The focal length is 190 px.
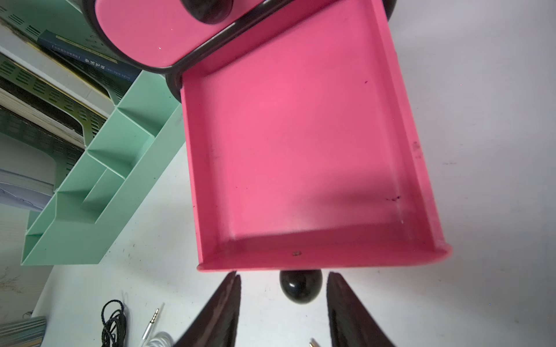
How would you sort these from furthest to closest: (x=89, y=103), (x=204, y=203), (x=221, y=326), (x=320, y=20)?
(x=89, y=103)
(x=204, y=203)
(x=320, y=20)
(x=221, y=326)

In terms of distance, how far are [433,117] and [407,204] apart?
98 millimetres

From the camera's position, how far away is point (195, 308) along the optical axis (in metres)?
0.221

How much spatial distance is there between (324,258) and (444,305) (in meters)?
0.089

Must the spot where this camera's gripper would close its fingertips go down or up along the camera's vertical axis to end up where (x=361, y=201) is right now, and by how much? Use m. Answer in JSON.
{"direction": "up", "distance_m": 0.032}

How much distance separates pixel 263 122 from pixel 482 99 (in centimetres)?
18.1

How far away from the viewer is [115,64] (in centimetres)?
39.1

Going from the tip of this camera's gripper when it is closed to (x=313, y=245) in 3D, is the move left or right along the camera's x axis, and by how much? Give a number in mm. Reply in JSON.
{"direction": "right", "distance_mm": 25}

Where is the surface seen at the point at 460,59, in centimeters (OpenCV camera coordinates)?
(16.6, -9.7, 17.8)

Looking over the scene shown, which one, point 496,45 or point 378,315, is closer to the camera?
point 378,315

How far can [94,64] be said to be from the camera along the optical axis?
0.353 m

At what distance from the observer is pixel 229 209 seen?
18.3 centimetres

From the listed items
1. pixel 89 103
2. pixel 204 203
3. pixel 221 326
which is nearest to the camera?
pixel 221 326

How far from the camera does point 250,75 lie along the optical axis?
0.576 ft

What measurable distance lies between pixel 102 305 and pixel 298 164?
1.255 ft

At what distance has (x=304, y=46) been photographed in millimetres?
155

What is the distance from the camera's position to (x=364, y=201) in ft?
0.440

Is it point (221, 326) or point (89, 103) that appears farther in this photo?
point (89, 103)

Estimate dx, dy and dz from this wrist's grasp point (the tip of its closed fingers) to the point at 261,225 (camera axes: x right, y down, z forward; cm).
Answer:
(-1.6, -0.8, 7.2)

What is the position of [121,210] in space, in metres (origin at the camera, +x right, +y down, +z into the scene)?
(-0.271, 0.061, 0.334)

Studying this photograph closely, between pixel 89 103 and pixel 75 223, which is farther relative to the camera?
pixel 89 103

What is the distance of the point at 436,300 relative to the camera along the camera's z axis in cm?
13.3

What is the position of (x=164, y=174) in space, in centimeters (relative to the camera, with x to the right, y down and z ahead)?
(-20.4, 0.3, 34.6)

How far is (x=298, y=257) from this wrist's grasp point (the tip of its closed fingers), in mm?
41

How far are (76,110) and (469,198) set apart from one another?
61.4 centimetres

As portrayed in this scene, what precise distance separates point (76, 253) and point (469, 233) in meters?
0.505

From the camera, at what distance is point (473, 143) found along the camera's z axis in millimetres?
152
